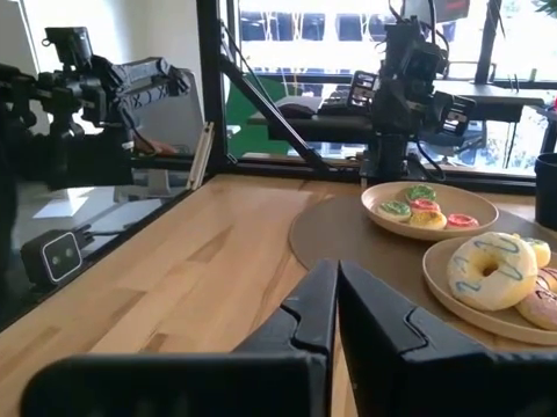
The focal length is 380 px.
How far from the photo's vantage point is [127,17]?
2571 millimetres

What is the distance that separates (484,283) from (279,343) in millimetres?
356

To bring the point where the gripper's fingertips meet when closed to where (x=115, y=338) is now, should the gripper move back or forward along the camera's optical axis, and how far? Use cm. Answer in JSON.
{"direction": "forward", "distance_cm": 24.2}

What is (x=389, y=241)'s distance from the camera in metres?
0.513

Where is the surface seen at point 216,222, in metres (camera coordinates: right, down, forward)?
(-0.093, 0.022, 0.582)

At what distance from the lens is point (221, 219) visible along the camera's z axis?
59.1 cm

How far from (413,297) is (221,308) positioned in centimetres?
20.3

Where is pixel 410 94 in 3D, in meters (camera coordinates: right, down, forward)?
(0.198, -0.171, 0.551)

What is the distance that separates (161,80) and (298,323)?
109.6 centimetres

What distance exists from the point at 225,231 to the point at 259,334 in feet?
1.629

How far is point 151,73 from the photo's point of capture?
1004 millimetres

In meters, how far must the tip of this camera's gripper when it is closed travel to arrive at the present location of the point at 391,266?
0.368

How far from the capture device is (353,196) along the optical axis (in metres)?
0.678

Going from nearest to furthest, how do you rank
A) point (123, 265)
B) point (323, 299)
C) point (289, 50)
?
point (323, 299) < point (123, 265) < point (289, 50)

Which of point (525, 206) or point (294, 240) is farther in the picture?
point (525, 206)

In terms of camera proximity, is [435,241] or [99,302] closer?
[99,302]

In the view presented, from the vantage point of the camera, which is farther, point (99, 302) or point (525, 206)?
point (525, 206)

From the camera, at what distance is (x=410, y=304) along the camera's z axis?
7.5 centimetres

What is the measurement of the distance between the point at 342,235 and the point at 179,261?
223 millimetres

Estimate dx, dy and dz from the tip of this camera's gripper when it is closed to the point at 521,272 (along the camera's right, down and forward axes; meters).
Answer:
(0.212, 0.042, 0.230)

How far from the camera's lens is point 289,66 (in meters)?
3.484

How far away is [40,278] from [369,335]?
455 millimetres

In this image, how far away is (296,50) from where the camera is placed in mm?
3421

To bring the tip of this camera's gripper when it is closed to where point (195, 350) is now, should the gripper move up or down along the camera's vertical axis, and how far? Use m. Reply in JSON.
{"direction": "down", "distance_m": 0.106}

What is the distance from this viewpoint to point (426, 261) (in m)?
0.439

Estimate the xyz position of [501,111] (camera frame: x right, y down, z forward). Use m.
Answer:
(0.607, -0.263, 0.978)

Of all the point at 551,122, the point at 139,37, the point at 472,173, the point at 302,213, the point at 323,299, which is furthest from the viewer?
the point at 139,37
